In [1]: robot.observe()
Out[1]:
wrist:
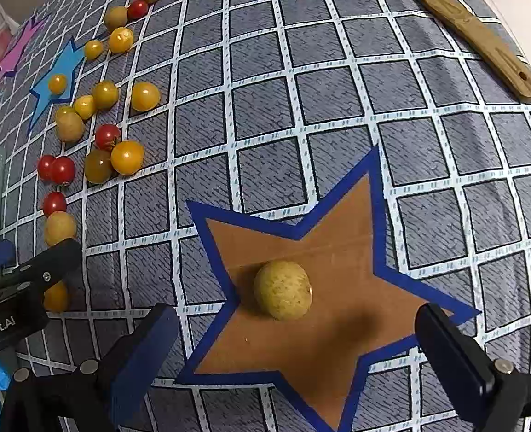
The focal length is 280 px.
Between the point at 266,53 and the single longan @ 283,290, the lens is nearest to the single longan @ 283,290.
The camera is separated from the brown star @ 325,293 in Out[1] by 15.2 centimeters.
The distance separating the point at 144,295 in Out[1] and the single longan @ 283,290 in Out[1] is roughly 9.8 centimeters.
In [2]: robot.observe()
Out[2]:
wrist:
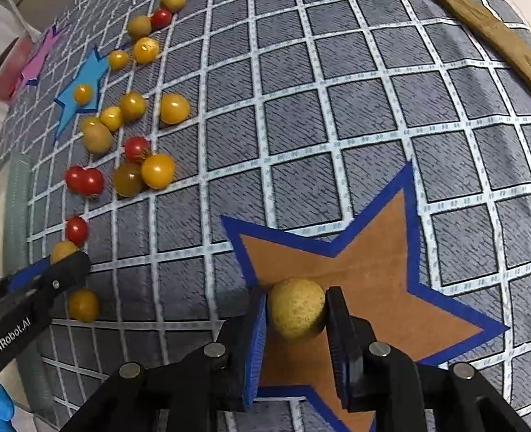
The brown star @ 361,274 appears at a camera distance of 13.4 centimeters.
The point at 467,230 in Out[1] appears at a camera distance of 14.0 centimeters.
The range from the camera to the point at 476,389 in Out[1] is 4.9 centimeters.
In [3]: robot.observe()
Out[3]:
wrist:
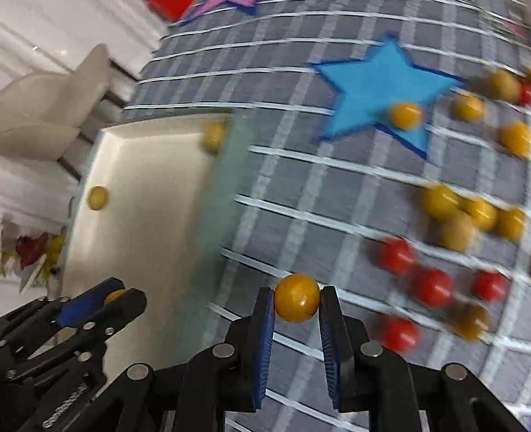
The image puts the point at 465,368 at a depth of 5.5 centimeters.
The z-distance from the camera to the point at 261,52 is 26.1 centimeters.
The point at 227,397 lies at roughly 6.2 centimeters from the camera.
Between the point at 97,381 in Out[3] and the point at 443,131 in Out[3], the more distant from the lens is the point at 443,131 in Out[3].
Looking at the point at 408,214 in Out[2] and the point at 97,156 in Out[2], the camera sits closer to the point at 408,214 in Out[2].
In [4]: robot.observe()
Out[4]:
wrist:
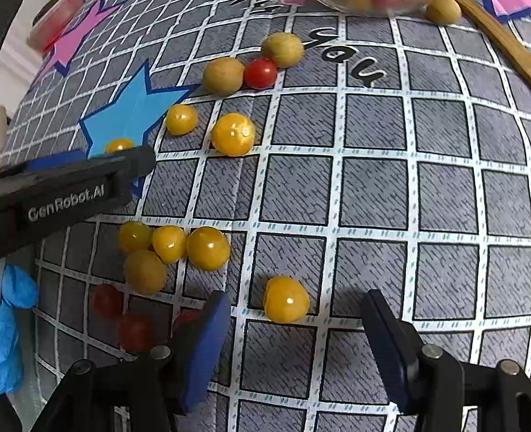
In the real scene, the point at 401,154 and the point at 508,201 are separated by 6.8 centimeters, point to point.
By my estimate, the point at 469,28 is 14.3 centimeters from the camera.
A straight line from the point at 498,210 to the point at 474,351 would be 7.4 centimeters long.
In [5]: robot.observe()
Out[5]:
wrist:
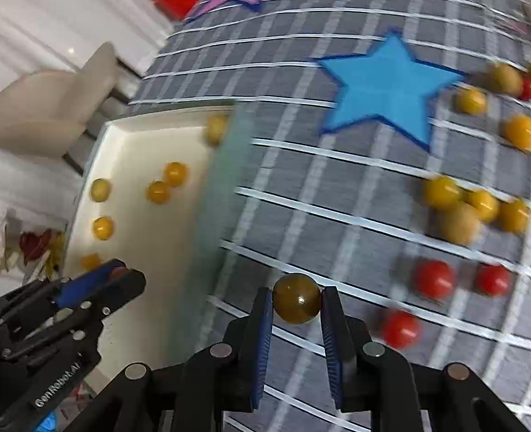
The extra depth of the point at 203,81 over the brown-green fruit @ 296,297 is 17.3 centimeters.
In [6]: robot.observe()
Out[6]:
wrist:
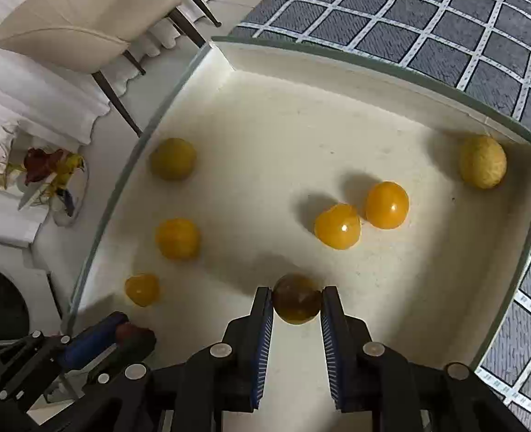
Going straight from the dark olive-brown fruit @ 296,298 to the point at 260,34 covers 19.9 centimeters.
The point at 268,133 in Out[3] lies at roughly 22.7 centimeters from the camera.
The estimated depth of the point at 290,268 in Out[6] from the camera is 14.1 centimeters.
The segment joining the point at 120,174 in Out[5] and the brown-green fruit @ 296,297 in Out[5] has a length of 27.8 centimeters.
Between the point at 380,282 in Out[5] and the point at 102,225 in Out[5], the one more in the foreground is the point at 380,282 in Out[5].
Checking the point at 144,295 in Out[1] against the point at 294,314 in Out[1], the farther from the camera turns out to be the point at 144,295 in Out[1].
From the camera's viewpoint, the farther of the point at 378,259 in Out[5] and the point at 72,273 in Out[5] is the point at 72,273 in Out[5].
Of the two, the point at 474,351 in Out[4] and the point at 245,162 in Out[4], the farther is the point at 245,162 in Out[4].
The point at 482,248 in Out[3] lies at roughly 13.8 centimeters from the camera.
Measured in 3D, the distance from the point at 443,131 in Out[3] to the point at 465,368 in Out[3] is 16.7 centimeters.
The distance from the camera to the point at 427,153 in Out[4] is 13.0 centimeters.
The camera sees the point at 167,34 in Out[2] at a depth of 21.9 centimeters.
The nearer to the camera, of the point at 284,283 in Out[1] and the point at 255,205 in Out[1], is the point at 284,283 in Out[1].
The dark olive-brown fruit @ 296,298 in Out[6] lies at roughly 11.4 centimeters from the camera.
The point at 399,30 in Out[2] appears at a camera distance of 15.0 centimeters.
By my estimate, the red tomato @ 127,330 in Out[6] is 15.5 centimeters from the camera.
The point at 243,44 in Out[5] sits 28.0 centimeters from the camera.
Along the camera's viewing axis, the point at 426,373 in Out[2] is 6.1 centimeters out.
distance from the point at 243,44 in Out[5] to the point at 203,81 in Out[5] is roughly 6.2 centimeters
